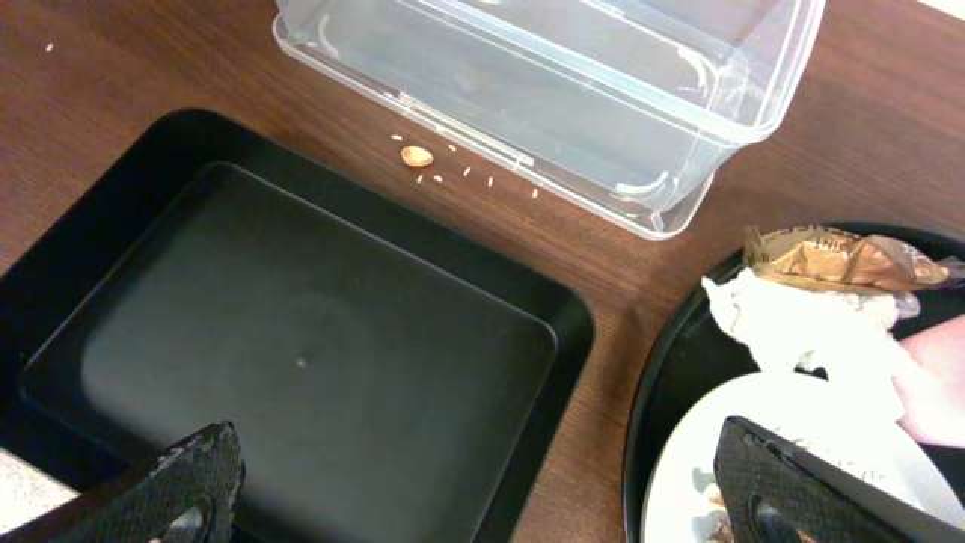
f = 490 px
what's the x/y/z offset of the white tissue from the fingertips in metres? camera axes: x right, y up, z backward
(0.184, 0.001, -0.178)
